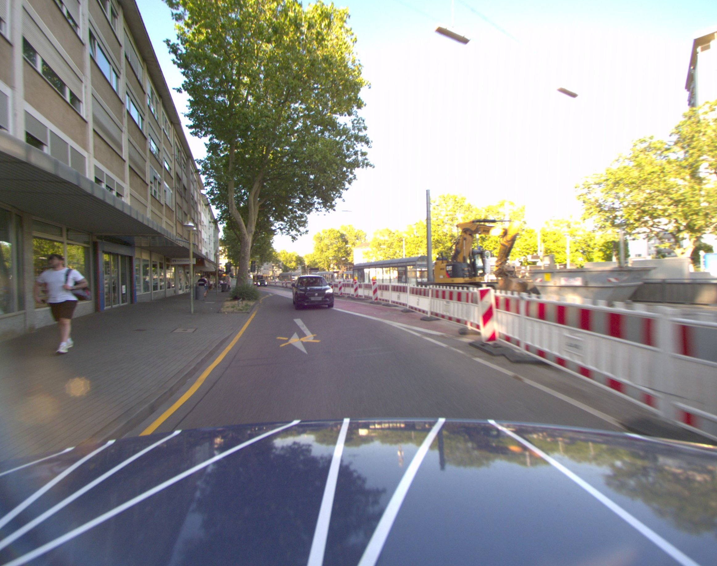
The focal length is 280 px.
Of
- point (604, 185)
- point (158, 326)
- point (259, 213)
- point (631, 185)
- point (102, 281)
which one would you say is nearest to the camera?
point (158, 326)

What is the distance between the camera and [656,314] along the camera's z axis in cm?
979

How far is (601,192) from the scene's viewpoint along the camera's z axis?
31.6 meters

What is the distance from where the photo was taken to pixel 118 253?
39.2ft

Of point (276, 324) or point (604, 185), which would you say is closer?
point (276, 324)

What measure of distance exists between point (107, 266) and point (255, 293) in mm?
7307

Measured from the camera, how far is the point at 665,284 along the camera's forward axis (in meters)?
11.1

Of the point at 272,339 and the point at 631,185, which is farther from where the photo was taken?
the point at 631,185

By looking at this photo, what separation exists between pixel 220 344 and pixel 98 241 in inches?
336

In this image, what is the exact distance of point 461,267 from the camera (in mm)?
15985

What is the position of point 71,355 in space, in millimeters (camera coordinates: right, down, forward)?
(-6024, 1514, 5663)

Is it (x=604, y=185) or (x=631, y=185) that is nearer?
(x=631, y=185)

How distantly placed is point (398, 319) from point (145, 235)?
9.86m

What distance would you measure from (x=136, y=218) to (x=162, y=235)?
2981 millimetres

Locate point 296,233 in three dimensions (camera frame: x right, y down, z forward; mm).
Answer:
(-7479, -5913, 32965)

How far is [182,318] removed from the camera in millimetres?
10805

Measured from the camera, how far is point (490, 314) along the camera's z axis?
17.6 ft

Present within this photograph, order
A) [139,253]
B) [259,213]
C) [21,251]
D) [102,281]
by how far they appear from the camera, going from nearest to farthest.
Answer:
[21,251] → [102,281] → [139,253] → [259,213]

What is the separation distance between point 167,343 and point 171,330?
203 cm

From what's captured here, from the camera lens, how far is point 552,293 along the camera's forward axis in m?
12.3

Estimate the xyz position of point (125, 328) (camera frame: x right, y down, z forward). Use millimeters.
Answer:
(-7310, 1410, 8511)

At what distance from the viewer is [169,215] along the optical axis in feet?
72.3

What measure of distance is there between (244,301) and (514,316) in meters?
15.4
